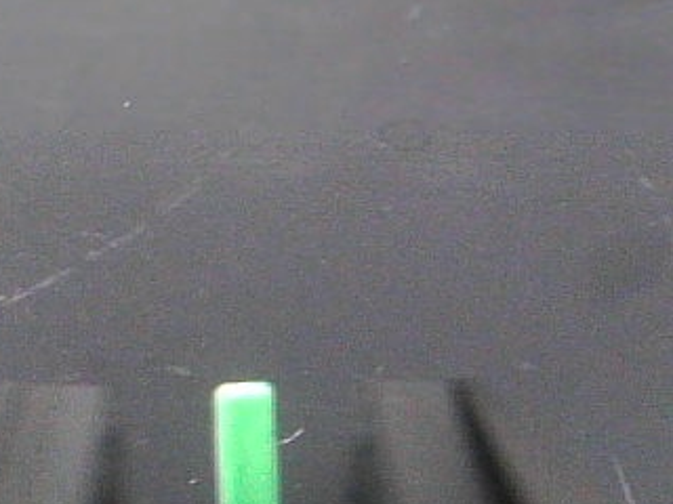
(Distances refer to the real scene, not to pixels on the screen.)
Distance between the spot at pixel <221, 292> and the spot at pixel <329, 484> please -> roughly 5.1cm
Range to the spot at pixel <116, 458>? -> roughly 20.8cm
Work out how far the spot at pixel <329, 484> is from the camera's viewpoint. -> roughly 20.4cm
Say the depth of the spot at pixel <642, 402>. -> roughly 21.5cm
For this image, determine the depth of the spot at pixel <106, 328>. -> roughly 22.6cm
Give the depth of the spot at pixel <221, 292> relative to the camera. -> roughly 23.2cm
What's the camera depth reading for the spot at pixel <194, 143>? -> roughly 26.0cm
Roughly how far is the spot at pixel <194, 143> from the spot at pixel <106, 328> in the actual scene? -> roughly 5.8cm
